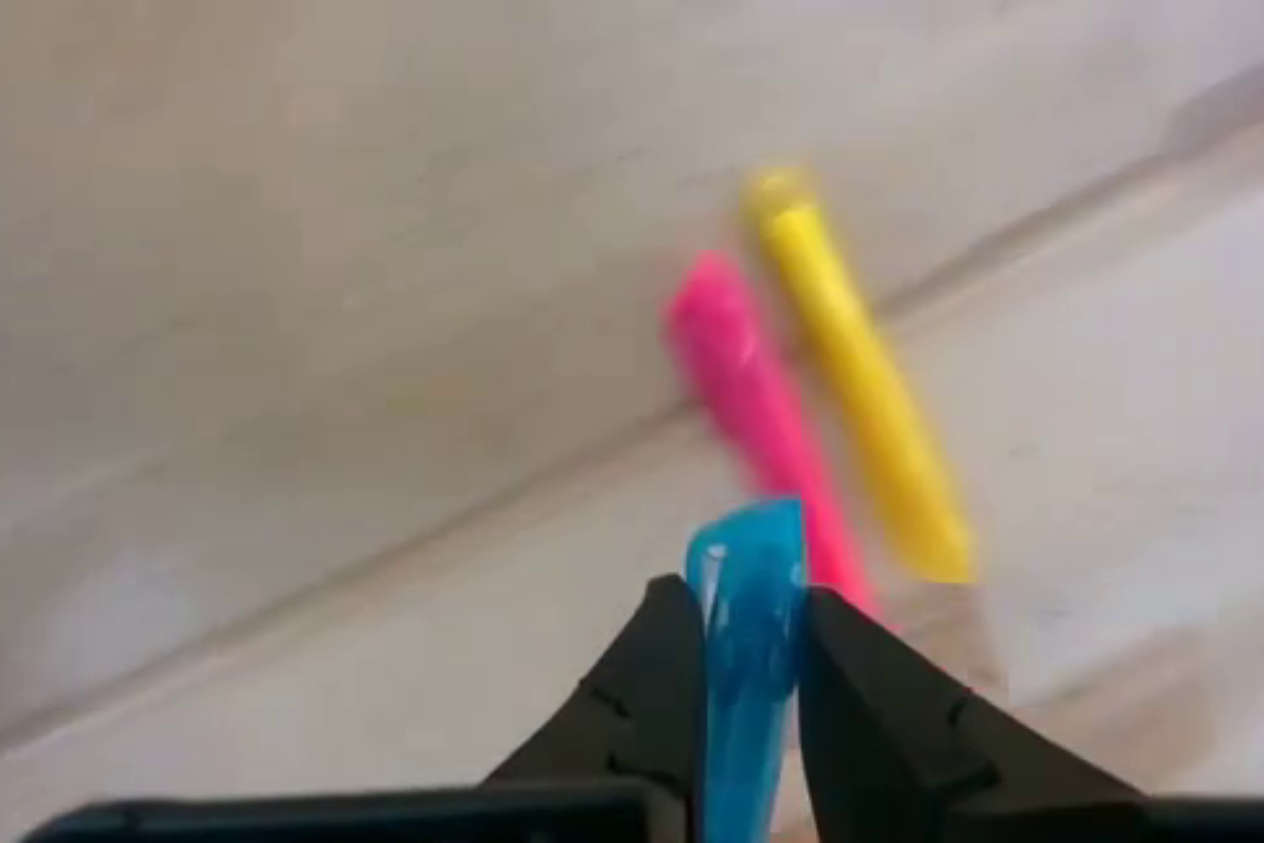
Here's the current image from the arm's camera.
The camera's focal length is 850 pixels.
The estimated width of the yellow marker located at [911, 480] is 1.2 centimeters.
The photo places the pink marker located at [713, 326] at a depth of 14.9 centimeters.
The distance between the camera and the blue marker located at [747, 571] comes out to 10.6 centimeters.
